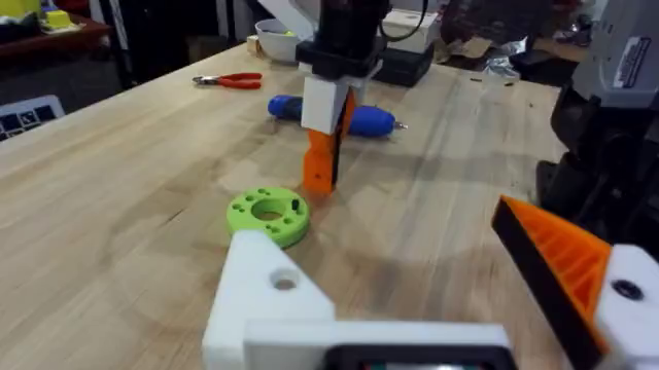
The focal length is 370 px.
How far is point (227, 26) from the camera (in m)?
2.426
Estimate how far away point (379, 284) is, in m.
0.357
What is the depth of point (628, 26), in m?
0.309
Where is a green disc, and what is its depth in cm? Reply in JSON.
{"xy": [269, 210], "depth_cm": 42.2}
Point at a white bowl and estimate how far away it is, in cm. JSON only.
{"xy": [278, 44], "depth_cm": 79.4}
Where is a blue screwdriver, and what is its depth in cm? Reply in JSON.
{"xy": [374, 123], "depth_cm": 56.4}
